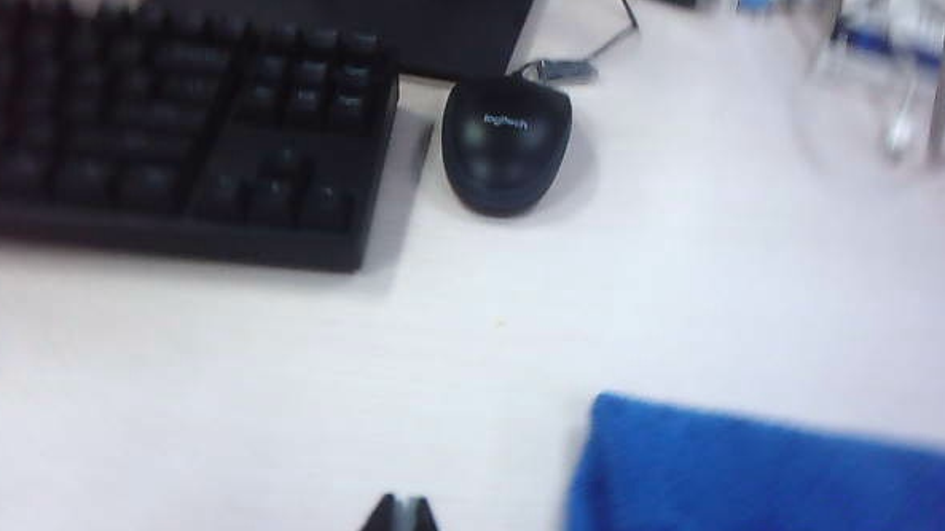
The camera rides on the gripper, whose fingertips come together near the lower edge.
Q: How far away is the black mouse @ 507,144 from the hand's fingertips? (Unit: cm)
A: 24
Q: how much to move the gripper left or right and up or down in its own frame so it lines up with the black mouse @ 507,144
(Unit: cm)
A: right 2 / down 5
